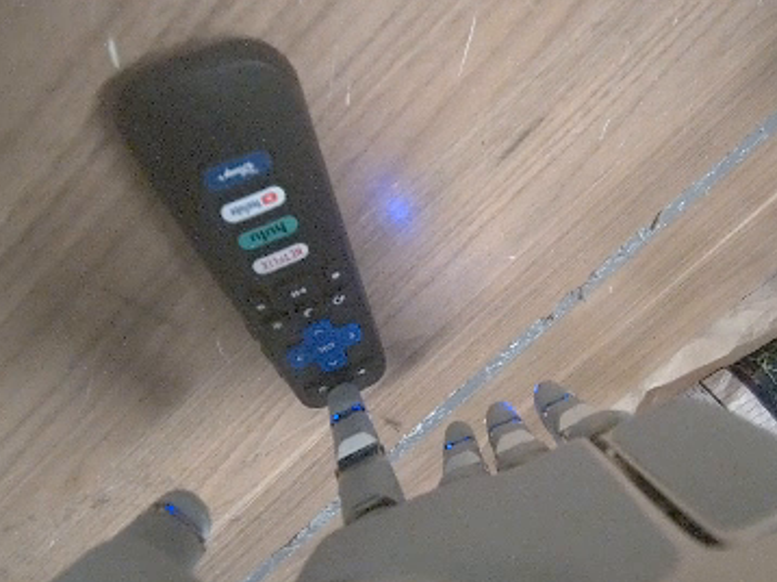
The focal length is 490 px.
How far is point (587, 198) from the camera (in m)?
0.237
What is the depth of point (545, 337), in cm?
32.0
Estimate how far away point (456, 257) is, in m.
0.216
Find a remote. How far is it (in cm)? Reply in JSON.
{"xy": [213, 118], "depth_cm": 11.2}
